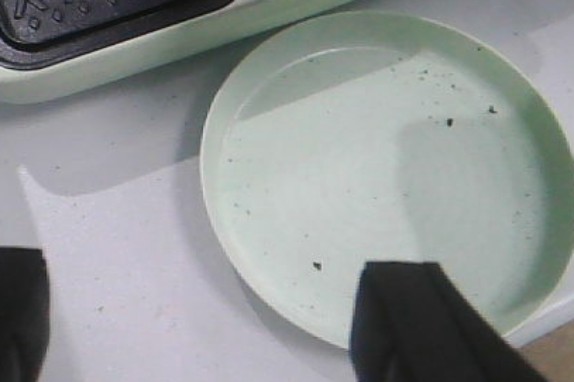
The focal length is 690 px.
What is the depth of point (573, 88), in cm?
39.4
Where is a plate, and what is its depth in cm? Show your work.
Pixel: (371, 136)
Opposite edges: (204, 193), (572, 158)
Apparent size = sqrt((572 - 204)^2 + (193 - 158)^2) = 370 px
Real size ≈ 18.8 cm
Depth = focal length * real size / apparent size = 690 * 18.8 / 370 = 35.1 cm
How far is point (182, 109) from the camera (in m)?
0.383
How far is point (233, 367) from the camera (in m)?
0.324
